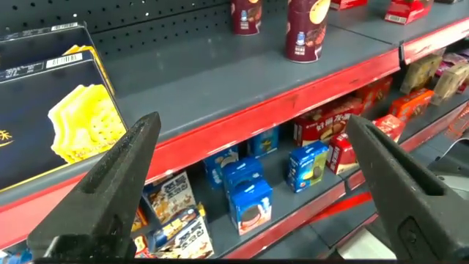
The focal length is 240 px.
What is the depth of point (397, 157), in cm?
9.5
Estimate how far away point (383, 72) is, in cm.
44.7
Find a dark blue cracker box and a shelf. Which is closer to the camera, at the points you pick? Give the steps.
Dark blue cracker box: pixel (51, 110), depth ≈ 22.8 cm
Shelf: pixel (242, 73), depth ≈ 39.8 cm
Depths: 22.8 < 39.8
Closer: dark blue cracker box
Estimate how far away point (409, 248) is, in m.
0.079
